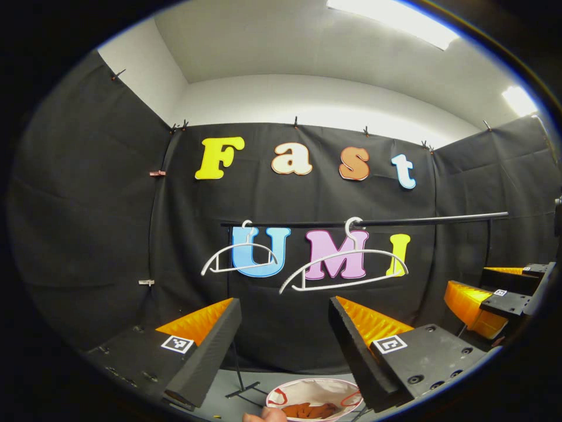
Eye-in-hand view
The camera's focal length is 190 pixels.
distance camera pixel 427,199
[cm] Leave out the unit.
98.4
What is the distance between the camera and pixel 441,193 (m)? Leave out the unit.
0.928
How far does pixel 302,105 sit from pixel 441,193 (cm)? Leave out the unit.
150.5
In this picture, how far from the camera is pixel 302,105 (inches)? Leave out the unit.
61.4
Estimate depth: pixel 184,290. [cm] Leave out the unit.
89.8
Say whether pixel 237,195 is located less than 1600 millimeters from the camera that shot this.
Yes
